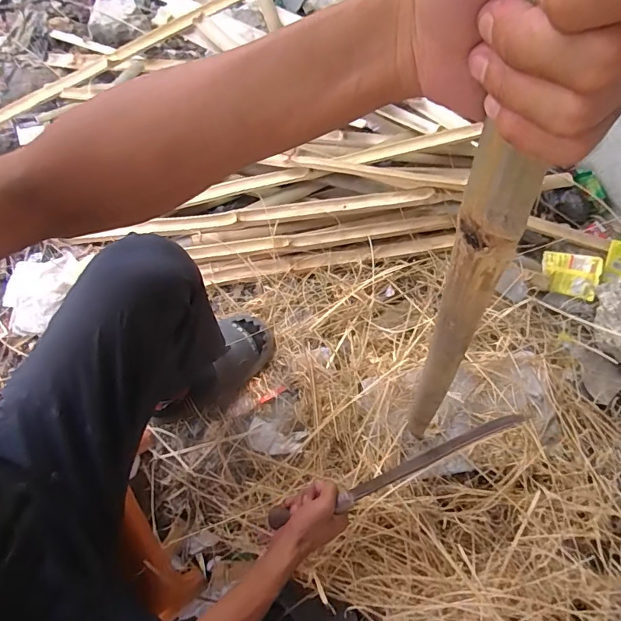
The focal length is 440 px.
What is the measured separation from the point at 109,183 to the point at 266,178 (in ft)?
2.32

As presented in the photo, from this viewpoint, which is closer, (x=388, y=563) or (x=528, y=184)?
(x=528, y=184)

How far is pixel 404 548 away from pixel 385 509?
65 millimetres

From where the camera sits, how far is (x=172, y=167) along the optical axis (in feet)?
0.85

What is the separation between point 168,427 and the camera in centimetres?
85.3

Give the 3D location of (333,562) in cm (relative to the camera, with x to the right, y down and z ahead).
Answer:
(3.6, 41.1, 71.6)

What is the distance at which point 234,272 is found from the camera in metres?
0.94

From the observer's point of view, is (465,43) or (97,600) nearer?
(465,43)

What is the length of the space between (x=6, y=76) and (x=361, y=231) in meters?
0.96

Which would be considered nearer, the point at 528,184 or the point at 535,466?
the point at 528,184

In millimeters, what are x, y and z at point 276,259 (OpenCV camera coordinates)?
(-75, -112, 942)

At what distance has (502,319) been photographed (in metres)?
0.94

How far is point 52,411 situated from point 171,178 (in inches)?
12.19

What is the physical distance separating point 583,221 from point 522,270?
0.798 ft

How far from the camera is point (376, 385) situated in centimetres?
80.5

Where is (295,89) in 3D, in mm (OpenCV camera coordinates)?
(-8, -114, 223)

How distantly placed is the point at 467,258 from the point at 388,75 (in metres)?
0.12

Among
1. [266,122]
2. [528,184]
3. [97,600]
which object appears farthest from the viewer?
[97,600]

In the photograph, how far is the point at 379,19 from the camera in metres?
0.20

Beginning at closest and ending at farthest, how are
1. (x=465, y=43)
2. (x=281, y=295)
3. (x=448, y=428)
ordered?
(x=465, y=43), (x=448, y=428), (x=281, y=295)

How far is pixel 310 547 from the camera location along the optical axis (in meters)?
0.59

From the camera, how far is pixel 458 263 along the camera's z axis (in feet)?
0.97

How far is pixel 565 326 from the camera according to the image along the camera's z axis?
3.182 feet
